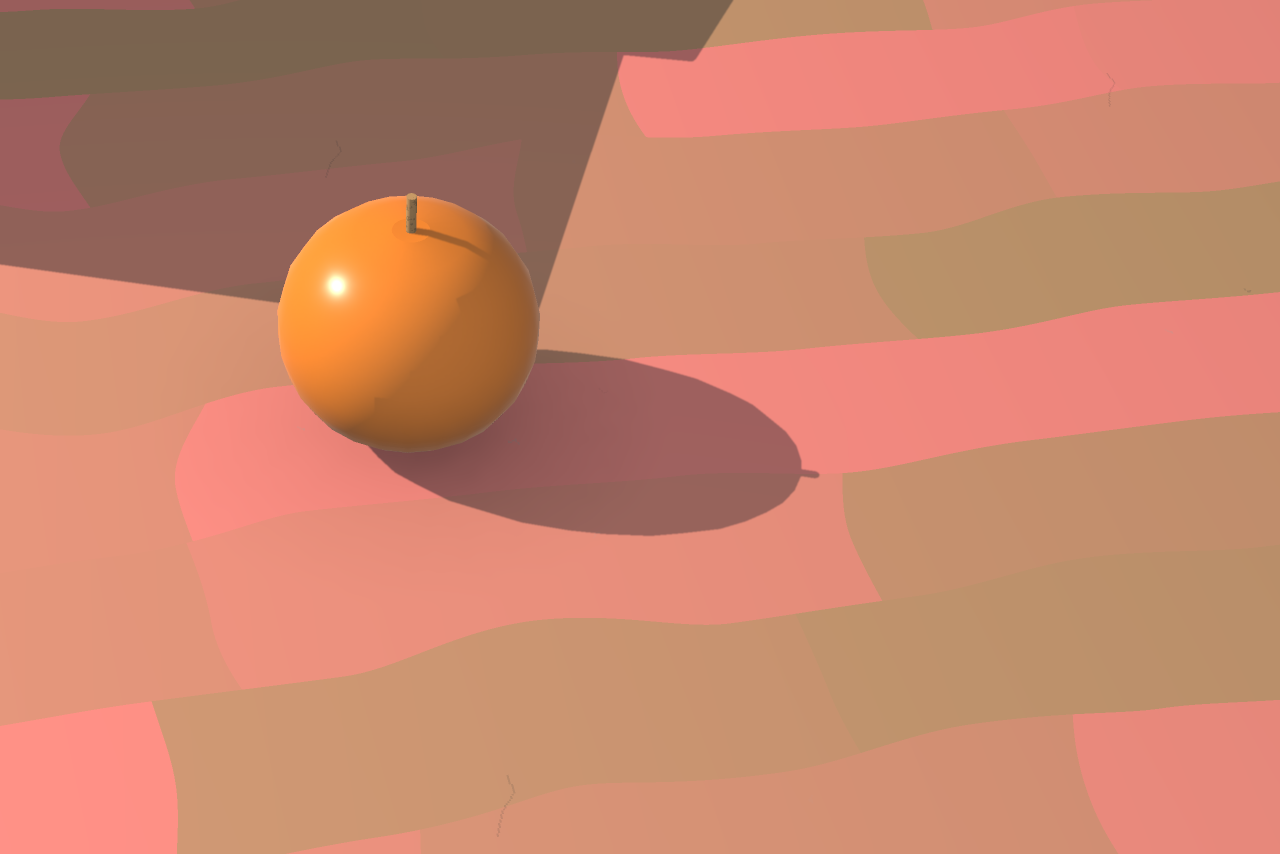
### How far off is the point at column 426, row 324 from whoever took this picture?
61.9 centimeters.

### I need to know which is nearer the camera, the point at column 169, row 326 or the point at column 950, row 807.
The point at column 950, row 807.

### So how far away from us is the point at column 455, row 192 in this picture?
73.7 centimeters.

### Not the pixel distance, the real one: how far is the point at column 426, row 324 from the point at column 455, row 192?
12.5 centimeters.

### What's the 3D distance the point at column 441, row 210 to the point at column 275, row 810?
15.3 centimeters.

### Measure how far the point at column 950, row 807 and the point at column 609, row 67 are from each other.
28.6 centimeters.

